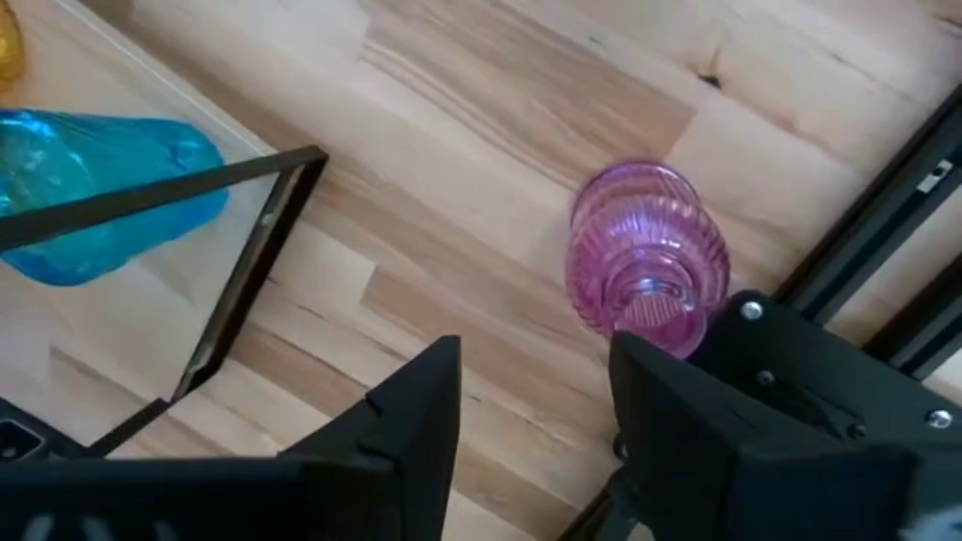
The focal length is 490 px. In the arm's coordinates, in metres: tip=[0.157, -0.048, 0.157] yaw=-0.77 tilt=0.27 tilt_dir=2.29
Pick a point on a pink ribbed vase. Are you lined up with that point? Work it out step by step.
Pink ribbed vase: at (647, 271)
Going straight down, the gripper lands at: (576, 254)
Gap right in the image ≈ 0.025 m
Gap up in the image ≈ 0.000 m
Image right, in the arm's axes = (cos(yaw), sin(yaw)) = (cos(-0.77), sin(-0.77)) = (0.718, -0.696)
Image up, in the arm's axes = (-sin(yaw), cos(yaw)) = (0.696, 0.718)
Move = gap right · image right + gap up · image up = 0.025 · (0.718, -0.696) + 0.000 · (0.696, 0.718) = (0.018, -0.017) m
New position = tip + move = (0.157, -0.048) + (0.018, -0.017) = (0.175, -0.065) m
Distance to move = √(0.018² + (-0.017)²) = 0.025 m
Lined up (within 0.02 m)? 0.025 ≥ 0.02, so no
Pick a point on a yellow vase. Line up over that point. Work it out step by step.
Yellow vase: at (11, 39)
Going straight down, the gripper lands at: (576, 254)
Gap right in the image ≈ -0.293 m
Gap up in the image ≈ 0.081 m
Image right, in the arm's axes = (cos(yaw), sin(yaw)) = (cos(-0.77), sin(-0.77)) = (0.718, -0.696)
Image up, in the arm's axes = (-sin(yaw), cos(yaw)) = (0.696, 0.718)
Move = gap right · image right + gap up · image up = -0.293 · (0.718, -0.696) + 0.081 · (0.696, 0.718) = (-0.154, 0.262) m
New position = tip + move = (0.157, -0.048) + (-0.154, 0.262) = (0.003, 0.214) m
Distance to move = √((-0.154)² + 0.262²) = 0.304 m
Lined up before the move (within 0.02 m)? 0.304 ≥ 0.02, so no
